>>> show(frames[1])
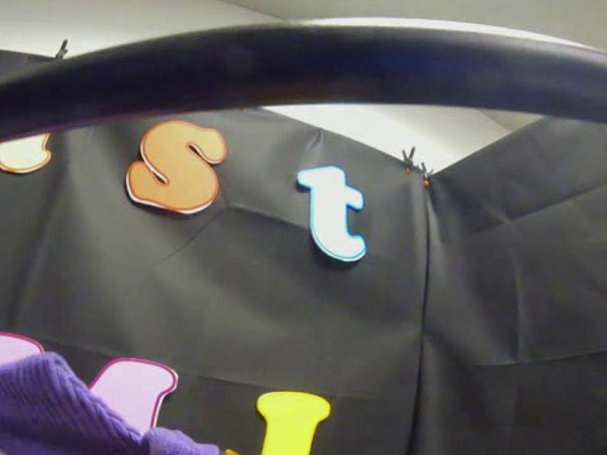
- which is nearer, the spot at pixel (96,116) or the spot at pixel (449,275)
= spot at pixel (96,116)
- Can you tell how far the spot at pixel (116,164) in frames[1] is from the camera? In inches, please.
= 29.2
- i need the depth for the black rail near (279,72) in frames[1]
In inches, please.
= 2.2
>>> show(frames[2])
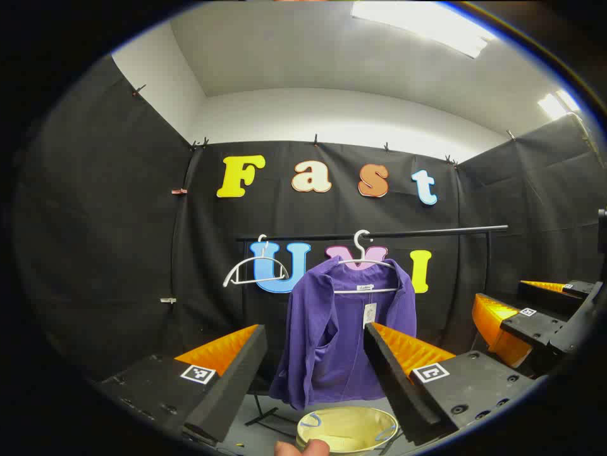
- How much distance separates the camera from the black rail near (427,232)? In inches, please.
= 18.0
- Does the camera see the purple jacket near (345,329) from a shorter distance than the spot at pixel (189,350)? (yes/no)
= yes
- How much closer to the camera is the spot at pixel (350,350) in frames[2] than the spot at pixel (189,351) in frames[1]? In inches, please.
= 4.9
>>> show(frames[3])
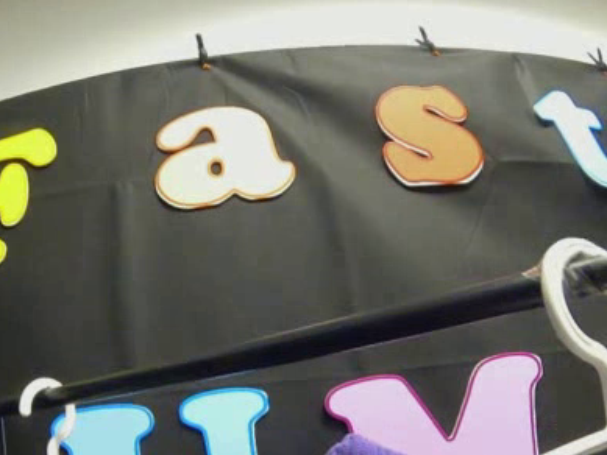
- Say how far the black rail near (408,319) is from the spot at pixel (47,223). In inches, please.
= 29.1
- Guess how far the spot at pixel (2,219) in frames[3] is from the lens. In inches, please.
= 30.7
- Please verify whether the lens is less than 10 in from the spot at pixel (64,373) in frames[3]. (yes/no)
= no
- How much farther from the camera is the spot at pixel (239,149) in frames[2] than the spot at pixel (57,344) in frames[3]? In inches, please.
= 21.7
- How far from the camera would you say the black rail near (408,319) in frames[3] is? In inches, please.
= 9.2
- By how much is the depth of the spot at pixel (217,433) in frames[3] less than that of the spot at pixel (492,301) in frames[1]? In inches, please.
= 10.0
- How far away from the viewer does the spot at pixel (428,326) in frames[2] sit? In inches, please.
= 37.8
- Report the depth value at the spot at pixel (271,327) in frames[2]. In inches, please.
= 39.7
